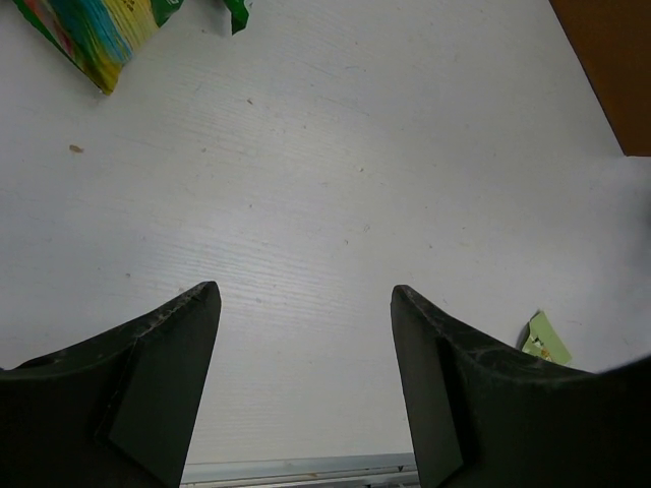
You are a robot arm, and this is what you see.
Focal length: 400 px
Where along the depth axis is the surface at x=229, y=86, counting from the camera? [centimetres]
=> 25.1
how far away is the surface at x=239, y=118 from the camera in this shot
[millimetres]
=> 257
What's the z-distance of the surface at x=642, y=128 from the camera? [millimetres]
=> 376
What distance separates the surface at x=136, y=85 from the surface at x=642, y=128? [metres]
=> 0.440
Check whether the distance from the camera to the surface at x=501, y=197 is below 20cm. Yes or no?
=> no
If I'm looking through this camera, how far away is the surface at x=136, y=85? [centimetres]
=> 23.1
